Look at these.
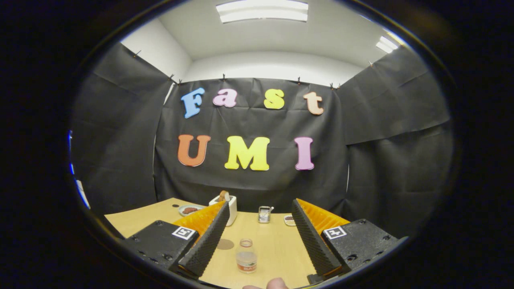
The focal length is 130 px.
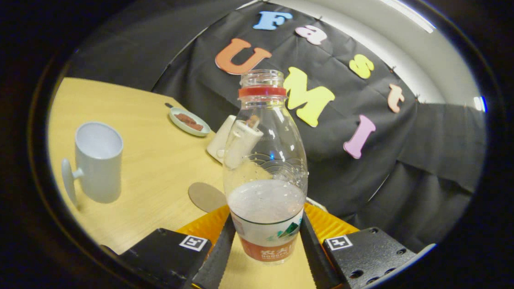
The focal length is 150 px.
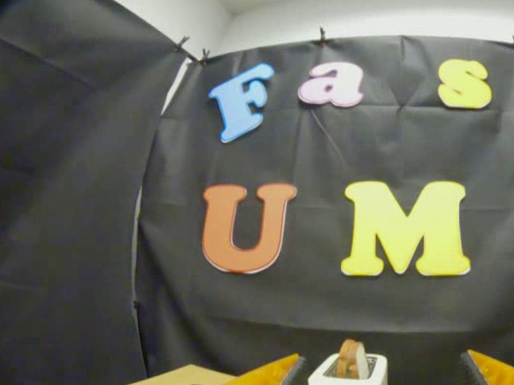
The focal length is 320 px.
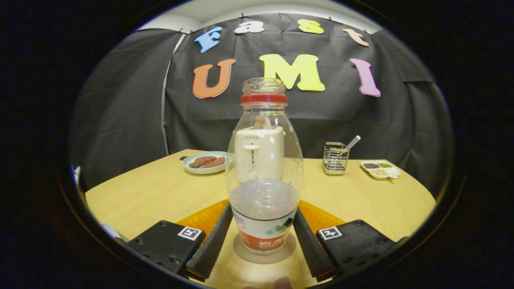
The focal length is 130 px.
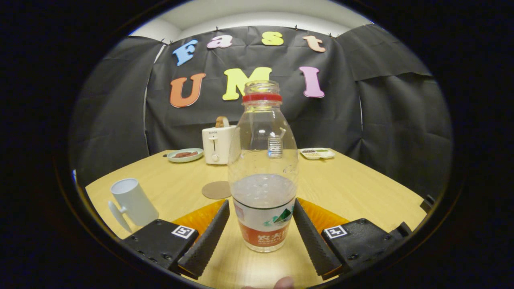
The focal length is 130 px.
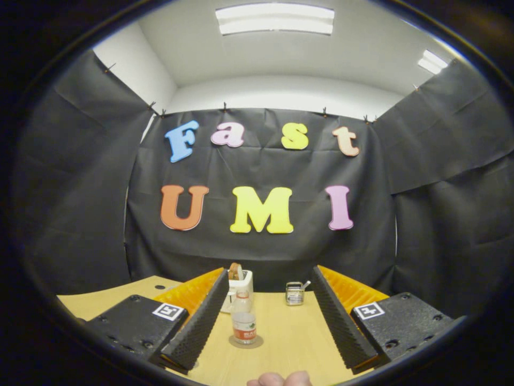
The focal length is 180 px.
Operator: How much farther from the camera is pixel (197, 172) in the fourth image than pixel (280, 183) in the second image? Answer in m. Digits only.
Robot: 0.302
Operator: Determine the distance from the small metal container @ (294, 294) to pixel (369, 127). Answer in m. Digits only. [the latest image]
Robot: 1.481
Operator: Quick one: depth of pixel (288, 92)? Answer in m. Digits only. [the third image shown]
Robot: 1.157
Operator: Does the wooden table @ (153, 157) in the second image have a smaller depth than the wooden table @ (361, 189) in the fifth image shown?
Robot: Nope
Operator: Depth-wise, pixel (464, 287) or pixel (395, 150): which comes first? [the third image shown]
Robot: pixel (464, 287)
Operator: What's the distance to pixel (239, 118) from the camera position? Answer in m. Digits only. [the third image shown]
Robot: 1.214
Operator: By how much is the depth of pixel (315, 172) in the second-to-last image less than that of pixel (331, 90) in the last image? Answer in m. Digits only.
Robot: 1.263
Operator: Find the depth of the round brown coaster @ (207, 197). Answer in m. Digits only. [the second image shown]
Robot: 0.314
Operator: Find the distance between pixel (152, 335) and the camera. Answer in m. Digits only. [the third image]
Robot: 1.023
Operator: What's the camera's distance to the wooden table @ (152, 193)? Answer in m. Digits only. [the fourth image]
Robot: 0.277
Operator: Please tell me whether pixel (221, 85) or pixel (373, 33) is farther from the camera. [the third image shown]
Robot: pixel (221, 85)
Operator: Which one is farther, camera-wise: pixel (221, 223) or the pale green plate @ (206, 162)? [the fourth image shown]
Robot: pale green plate @ (206, 162)
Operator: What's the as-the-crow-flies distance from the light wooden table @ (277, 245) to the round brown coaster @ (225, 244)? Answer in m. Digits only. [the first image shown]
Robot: 0.232
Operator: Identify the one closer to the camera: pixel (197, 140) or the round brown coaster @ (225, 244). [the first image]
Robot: round brown coaster @ (225, 244)
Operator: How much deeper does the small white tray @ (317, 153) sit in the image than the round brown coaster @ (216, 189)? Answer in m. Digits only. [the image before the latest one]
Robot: 0.251
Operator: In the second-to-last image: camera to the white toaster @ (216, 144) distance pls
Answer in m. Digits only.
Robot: 0.491
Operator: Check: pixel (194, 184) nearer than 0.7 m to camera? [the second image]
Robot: Yep
